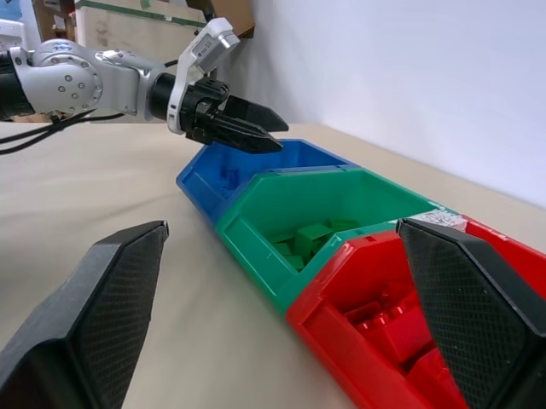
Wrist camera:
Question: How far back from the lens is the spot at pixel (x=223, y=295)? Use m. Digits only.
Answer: 0.274

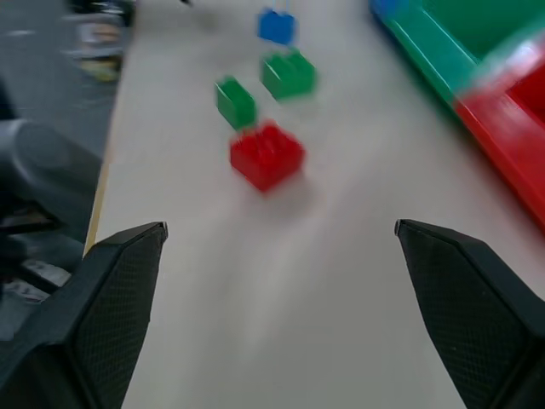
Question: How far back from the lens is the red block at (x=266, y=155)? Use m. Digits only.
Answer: 0.186

